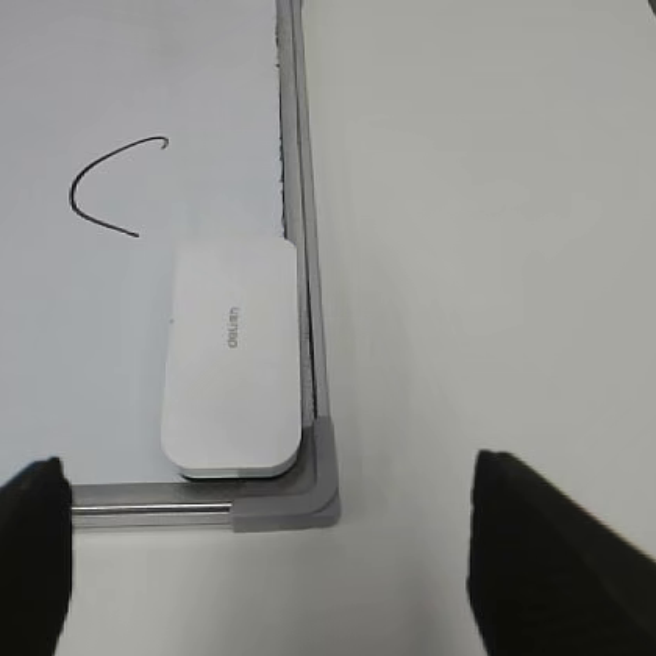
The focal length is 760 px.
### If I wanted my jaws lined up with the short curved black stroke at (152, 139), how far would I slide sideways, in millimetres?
64 millimetres to the left.

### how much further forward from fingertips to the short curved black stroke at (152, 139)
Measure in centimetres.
38.9 centimetres.

